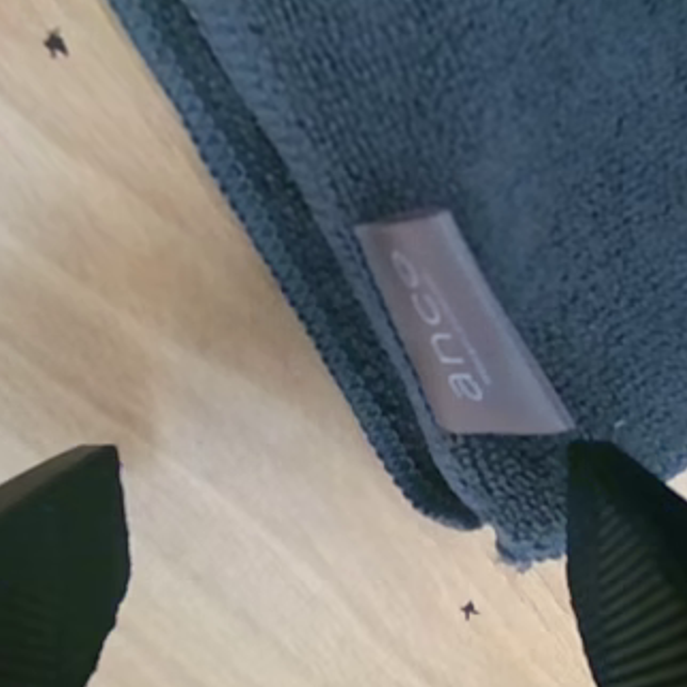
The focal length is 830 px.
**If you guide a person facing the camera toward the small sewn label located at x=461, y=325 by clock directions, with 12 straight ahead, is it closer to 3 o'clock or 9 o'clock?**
9 o'clock

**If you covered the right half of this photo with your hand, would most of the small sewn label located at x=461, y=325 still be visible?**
no

